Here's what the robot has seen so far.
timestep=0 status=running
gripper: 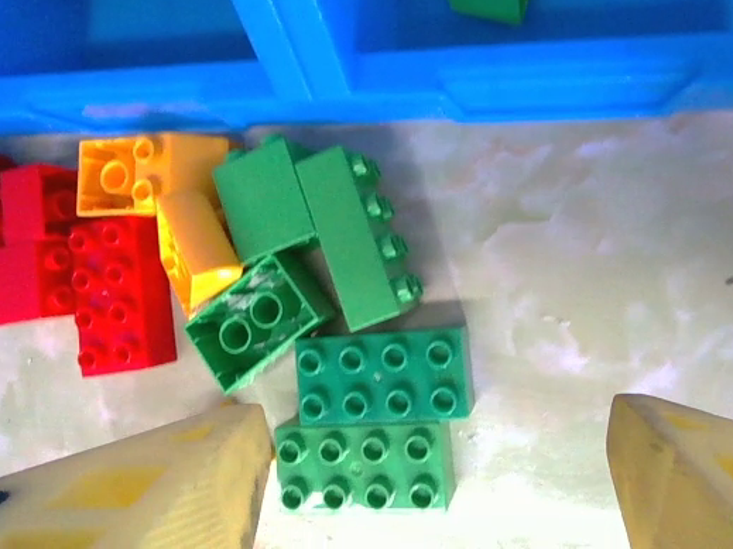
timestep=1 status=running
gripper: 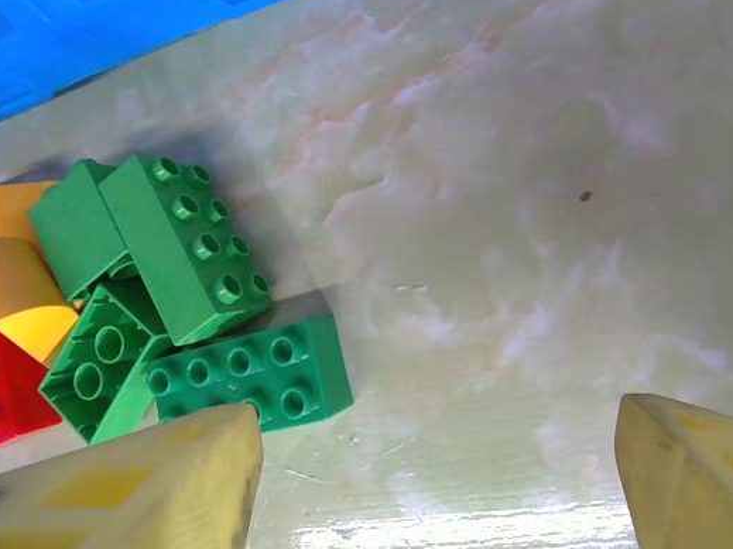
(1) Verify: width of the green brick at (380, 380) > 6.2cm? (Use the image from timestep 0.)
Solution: no
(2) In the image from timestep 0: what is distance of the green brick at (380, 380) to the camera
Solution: Roughly 19.8cm from the viewpoint.
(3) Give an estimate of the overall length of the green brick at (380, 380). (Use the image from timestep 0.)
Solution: Estimated 6.4cm.
